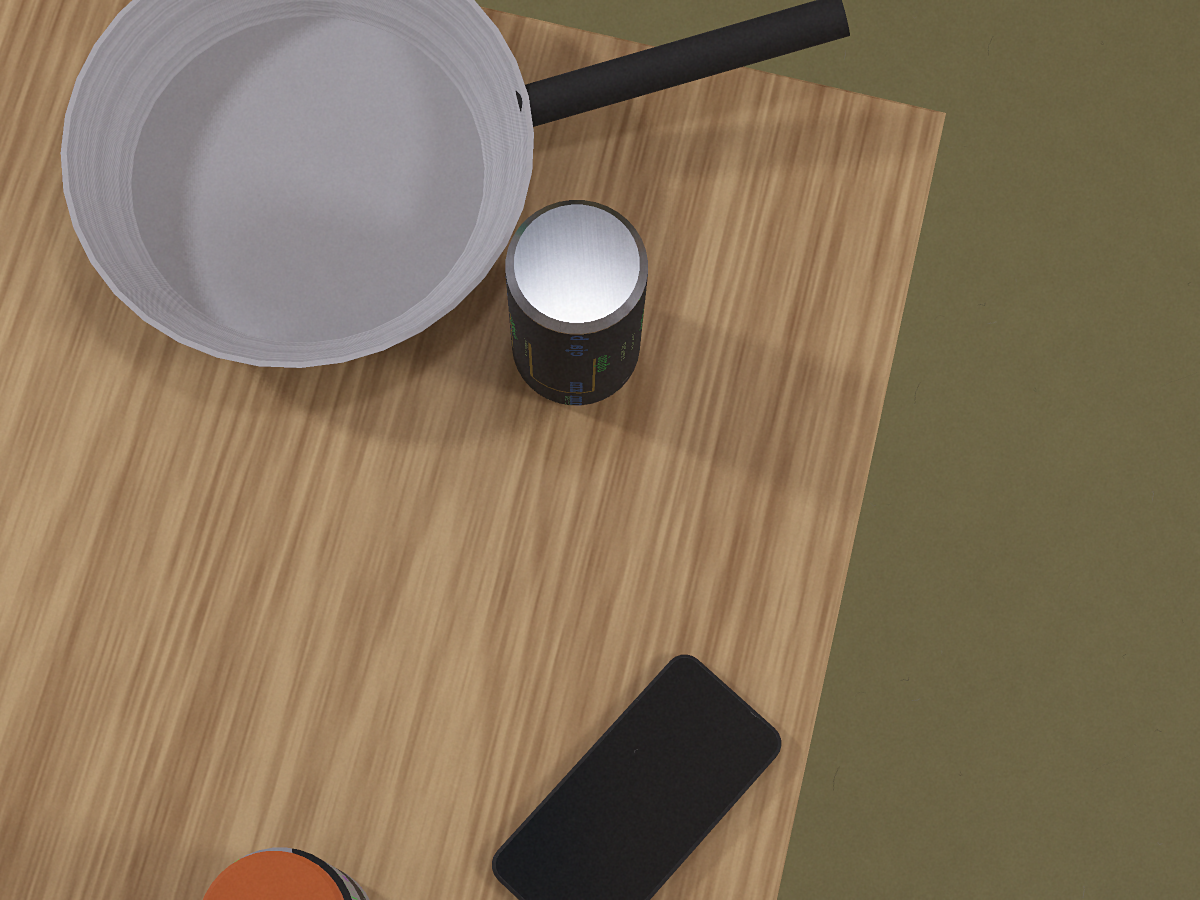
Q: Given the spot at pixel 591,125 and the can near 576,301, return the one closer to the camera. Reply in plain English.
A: the can near 576,301
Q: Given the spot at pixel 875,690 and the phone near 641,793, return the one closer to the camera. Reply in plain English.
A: the phone near 641,793
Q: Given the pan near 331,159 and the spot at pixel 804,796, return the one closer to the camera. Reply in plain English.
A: the pan near 331,159
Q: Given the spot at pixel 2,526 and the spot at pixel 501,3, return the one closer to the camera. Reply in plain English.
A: the spot at pixel 2,526
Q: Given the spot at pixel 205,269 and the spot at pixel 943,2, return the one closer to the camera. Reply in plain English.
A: the spot at pixel 205,269
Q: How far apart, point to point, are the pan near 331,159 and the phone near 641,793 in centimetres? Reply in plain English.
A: I'd say 37.0 centimetres.
